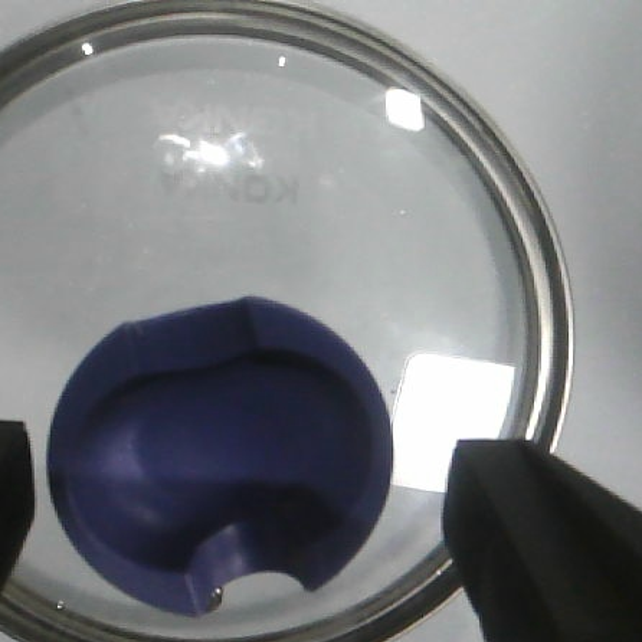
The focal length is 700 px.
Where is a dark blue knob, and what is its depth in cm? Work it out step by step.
Pixel: (220, 455)
Opposite edges: (50, 494), (389, 417)
Apparent size = √((389 - 50)² + (494 - 417)²) = 348 px
Actual size ≈ 5.9 cm
Distance = focal length · actual size / apparent size = 700 · 5.9 / 348 = 11.9 cm
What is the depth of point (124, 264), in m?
0.175
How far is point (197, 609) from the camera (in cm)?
12.1
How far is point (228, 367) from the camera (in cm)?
12.0
